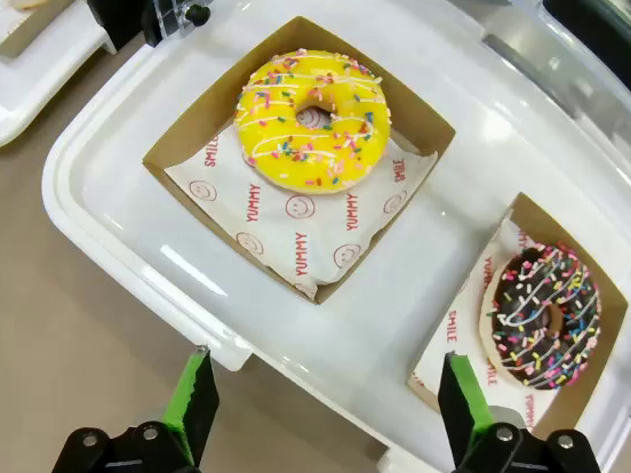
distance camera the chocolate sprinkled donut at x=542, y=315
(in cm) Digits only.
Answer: 22.5
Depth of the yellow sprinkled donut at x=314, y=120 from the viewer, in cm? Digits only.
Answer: 25.5
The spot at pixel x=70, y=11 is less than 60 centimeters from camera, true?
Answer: yes
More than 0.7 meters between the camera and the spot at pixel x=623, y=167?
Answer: no
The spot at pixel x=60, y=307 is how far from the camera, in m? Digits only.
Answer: 0.230
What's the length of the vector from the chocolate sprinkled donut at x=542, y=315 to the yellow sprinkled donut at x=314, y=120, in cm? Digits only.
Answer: 18.7
